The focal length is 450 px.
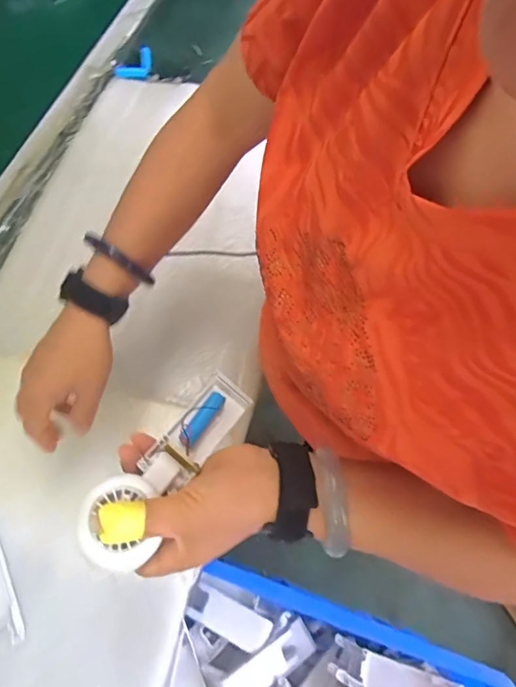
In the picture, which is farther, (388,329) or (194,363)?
(194,363)

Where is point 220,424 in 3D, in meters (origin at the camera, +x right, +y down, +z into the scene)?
(-0.034, 0.065, 0.385)

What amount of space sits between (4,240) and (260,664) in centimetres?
60.0

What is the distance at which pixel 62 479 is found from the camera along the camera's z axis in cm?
45.8

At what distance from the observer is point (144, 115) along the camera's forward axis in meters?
0.659

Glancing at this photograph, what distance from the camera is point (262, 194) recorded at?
1.024ft

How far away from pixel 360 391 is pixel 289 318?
7.3 centimetres

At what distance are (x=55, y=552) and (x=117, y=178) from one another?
47.9 centimetres

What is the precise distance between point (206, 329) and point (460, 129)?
0.398 metres

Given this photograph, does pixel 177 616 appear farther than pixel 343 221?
Yes

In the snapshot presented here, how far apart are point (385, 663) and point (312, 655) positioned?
0.085 metres

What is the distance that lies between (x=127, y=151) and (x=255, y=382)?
391 millimetres

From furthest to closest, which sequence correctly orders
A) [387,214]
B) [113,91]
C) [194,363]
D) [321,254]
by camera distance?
[113,91] > [194,363] > [321,254] > [387,214]

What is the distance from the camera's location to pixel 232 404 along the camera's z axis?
394 millimetres

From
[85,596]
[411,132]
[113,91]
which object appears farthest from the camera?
[113,91]

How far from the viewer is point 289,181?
0.989 feet

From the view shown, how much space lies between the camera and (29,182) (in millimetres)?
606

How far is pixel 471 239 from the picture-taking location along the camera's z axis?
0.193m

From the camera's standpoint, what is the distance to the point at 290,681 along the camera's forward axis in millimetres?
558

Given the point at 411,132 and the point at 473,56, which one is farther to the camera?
the point at 411,132

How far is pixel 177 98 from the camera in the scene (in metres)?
0.675

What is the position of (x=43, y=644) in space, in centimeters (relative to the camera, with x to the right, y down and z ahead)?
(-20.1, 27.6, 43.0)

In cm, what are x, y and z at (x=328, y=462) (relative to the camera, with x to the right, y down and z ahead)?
(4.8, 8.1, 33.3)
